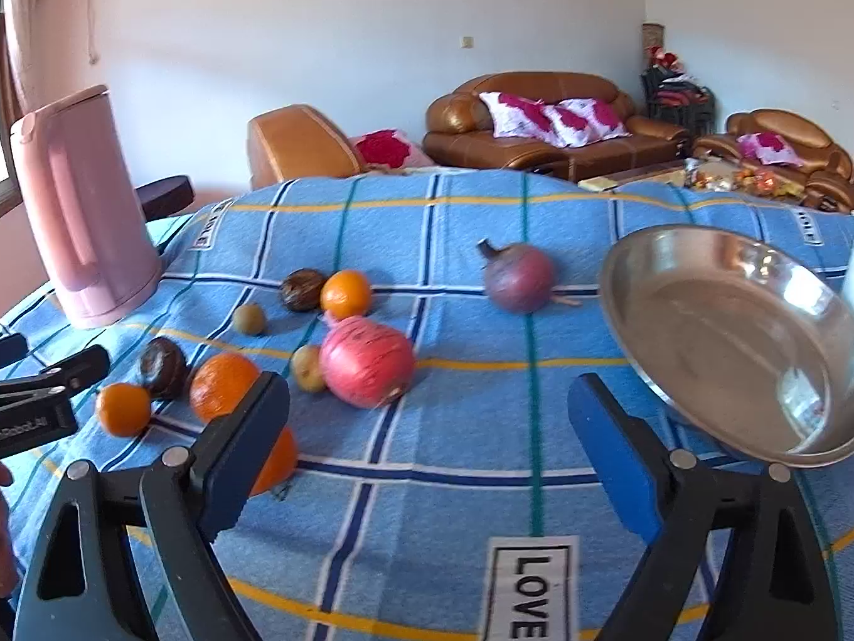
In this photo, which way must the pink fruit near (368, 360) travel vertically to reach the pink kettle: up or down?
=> up
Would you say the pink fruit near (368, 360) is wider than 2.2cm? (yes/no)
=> yes
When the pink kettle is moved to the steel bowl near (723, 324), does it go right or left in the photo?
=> right
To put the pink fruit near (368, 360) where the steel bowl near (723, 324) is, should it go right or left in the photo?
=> right
